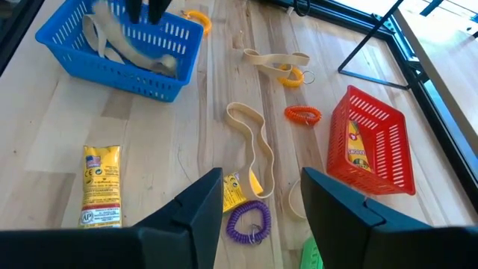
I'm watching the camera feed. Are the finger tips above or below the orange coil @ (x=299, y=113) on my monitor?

The finger tips appear below the orange coil @ (x=299, y=113) in the image.

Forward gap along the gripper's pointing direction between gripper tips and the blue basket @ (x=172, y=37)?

27 cm in the pointing direction.

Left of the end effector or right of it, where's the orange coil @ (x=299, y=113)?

Right, I think.

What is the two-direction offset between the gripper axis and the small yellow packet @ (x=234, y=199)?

The gripper should go 2 cm left and 11 cm down.

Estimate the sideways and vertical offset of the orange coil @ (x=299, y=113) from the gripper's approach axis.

To line the gripper up with the orange coil @ (x=299, y=113) in its own frame, it should move 8 cm right and 5 cm down.

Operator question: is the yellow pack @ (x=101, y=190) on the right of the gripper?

no

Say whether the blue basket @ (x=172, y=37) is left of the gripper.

yes

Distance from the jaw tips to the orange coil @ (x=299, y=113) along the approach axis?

Still 29 cm.

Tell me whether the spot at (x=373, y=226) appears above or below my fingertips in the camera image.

In the camera image, the spot at (x=373, y=226) is below the fingertips.

